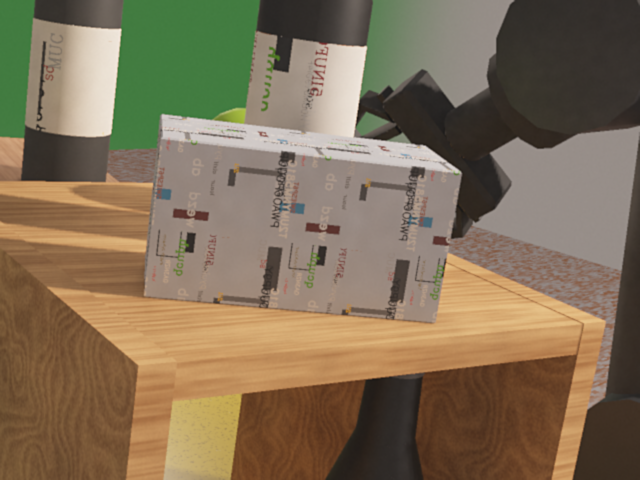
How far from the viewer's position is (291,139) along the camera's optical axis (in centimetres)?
51.0

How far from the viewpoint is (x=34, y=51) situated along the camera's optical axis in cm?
75.0

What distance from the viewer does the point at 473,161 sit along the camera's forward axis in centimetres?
85.6

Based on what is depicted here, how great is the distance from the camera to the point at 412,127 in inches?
33.44

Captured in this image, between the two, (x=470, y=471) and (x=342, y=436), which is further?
(x=342, y=436)

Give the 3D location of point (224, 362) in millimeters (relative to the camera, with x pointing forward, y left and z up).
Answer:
(424, 37, -48)

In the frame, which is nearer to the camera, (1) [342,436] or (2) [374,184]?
(2) [374,184]

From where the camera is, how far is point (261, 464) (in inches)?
31.23

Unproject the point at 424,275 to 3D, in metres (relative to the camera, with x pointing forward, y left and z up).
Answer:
(0.499, -0.048, -0.016)

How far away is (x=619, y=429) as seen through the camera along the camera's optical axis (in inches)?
30.64

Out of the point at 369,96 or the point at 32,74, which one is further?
the point at 369,96

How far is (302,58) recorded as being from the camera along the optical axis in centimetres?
55.9

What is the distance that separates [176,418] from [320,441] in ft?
1.064

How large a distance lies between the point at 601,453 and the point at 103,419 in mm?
468

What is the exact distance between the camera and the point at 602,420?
30.89 inches

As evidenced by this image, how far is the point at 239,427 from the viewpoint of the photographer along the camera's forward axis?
818 mm

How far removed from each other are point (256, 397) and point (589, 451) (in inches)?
9.67

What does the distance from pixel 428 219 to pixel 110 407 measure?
6.50 inches

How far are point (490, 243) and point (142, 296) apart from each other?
4.863m

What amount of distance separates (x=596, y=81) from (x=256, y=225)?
0.323 metres

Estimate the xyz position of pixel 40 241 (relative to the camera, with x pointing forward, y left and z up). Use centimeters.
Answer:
(54.7, 14.0, -0.1)

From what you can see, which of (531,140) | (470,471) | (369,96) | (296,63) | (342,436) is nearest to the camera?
(296,63)

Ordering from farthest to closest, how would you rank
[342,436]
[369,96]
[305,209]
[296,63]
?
[369,96] → [342,436] → [296,63] → [305,209]
